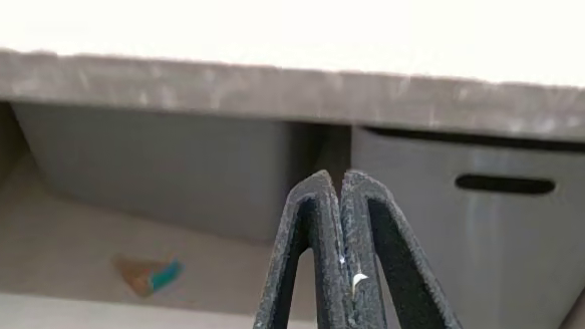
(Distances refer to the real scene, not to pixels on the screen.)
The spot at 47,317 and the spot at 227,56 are 50 centimetres apart.
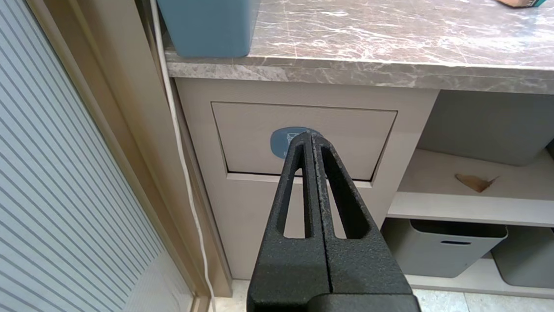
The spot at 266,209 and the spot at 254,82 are 36 centimetres apart.
